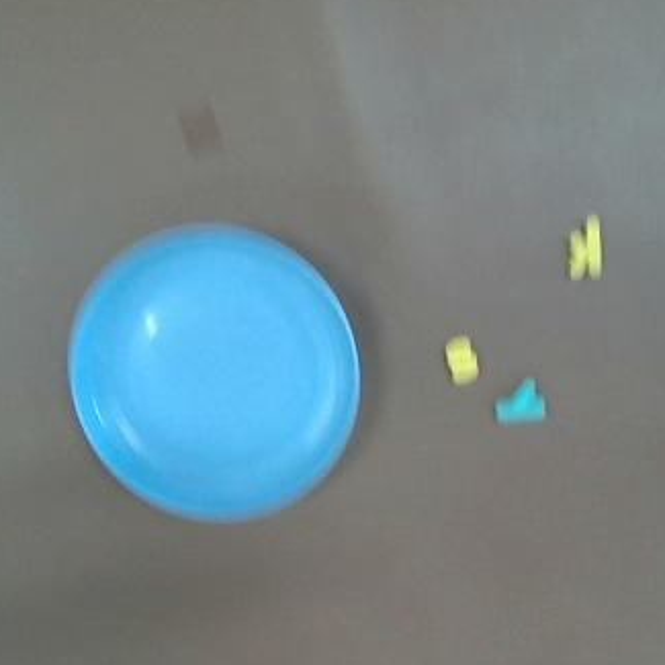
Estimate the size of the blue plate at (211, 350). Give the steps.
Real size ≈ 20.4 cm
Edges: (214, 226), (214, 520)
Apparent size = 520 − 226 = 294 px
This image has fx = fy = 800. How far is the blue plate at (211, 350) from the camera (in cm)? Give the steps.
Distance from the camera = focal length × real size / apparent size = 800 × 20.4 / 294 = 55.5 cm
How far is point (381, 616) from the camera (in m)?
0.60
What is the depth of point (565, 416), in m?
0.57
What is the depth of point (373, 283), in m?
0.55
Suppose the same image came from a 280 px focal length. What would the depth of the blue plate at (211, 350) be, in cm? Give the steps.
Distance from the camera = focal length × real size / apparent size = 280 × 20.4 / 294 = 19.4 cm
